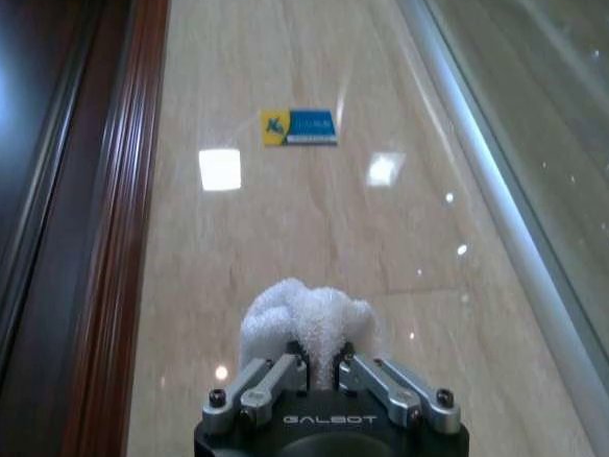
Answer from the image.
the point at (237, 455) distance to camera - 11.2 centimeters
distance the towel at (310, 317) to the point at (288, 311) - 1.6 centimeters
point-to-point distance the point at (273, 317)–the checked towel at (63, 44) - not visible
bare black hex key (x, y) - can't see any bare black hex key
